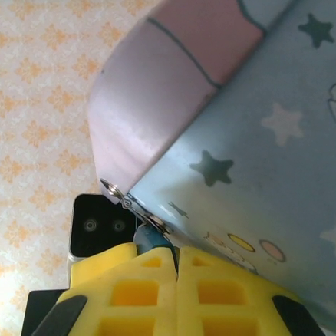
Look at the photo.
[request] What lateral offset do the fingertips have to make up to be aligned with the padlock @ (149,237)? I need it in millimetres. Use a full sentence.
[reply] The sideways correction needed to align the end effector with the padlock @ (149,237) is 11 millimetres left.
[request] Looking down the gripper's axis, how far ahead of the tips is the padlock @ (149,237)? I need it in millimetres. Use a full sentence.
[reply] The approach-axis offset between the TCP and the padlock @ (149,237) is 16 millimetres.
